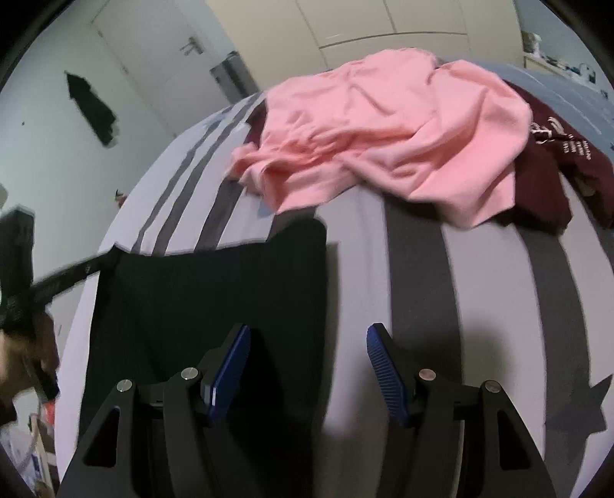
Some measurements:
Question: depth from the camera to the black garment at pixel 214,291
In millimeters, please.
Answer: 147 mm

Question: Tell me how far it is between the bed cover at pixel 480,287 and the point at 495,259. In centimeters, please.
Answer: 2.5 cm

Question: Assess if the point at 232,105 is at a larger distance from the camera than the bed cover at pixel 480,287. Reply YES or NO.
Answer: YES

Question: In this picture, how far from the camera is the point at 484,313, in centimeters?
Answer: 10.6 cm

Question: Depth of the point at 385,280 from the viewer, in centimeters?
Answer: 14.4 cm

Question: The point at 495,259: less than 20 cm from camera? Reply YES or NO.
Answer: YES

